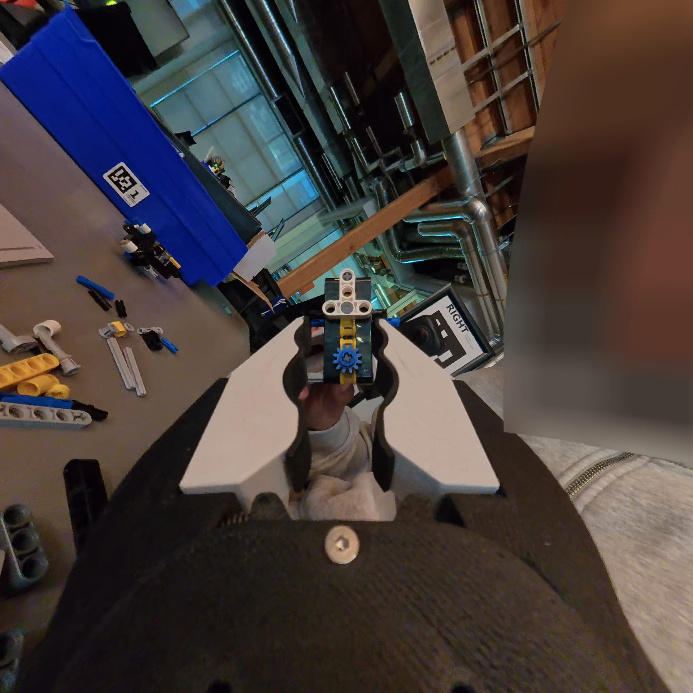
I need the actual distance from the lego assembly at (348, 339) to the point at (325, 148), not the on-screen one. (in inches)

226.8 in

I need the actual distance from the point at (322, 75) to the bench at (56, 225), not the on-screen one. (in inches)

194.7 in

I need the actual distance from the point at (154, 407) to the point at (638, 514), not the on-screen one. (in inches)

12.1 in

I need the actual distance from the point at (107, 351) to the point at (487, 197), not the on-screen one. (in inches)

131.2 in

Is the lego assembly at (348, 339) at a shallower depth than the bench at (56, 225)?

Yes

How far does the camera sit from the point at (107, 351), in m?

0.181 m

